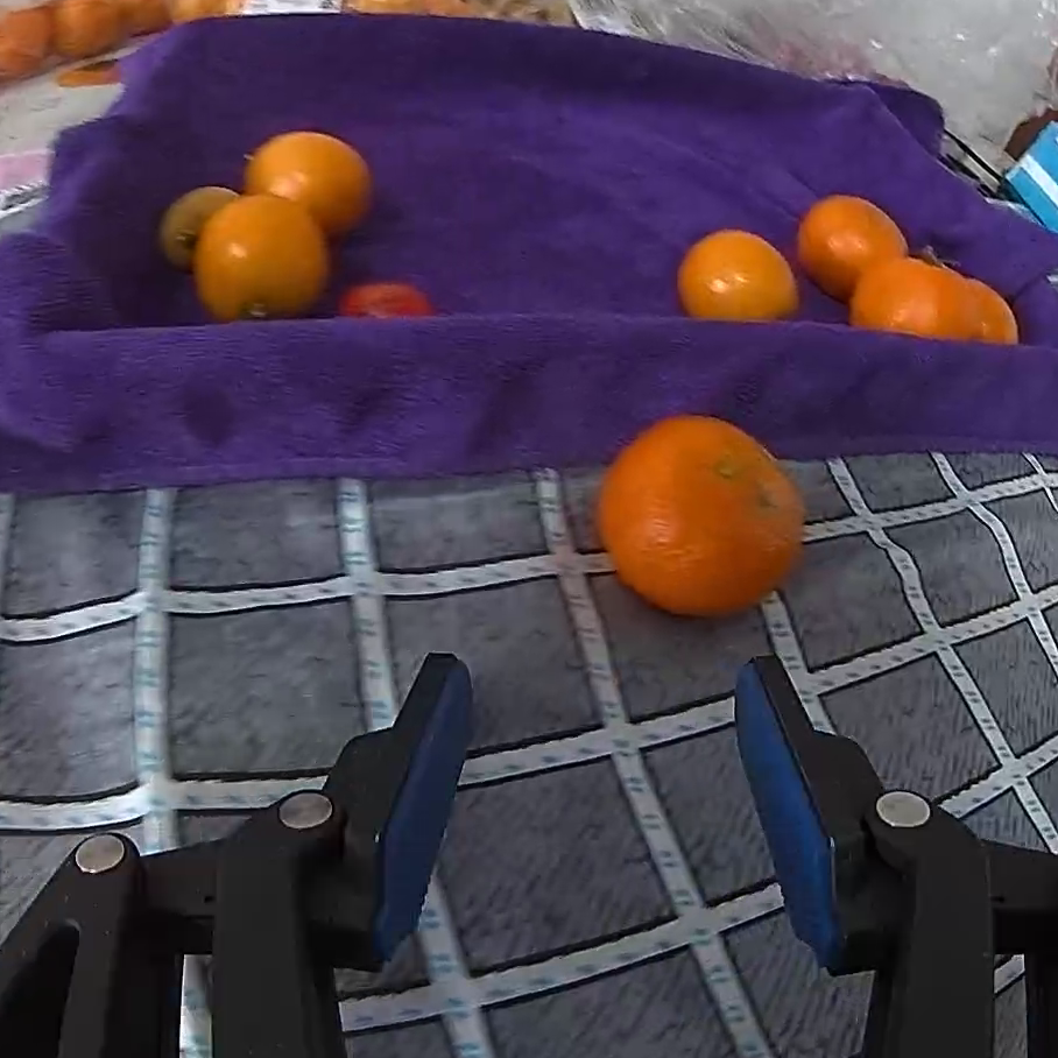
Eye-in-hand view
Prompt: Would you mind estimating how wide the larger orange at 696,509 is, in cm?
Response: roughly 3.9 cm

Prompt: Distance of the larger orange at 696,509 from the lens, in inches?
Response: The larger orange at 696,509 sits about 5.0 in away.

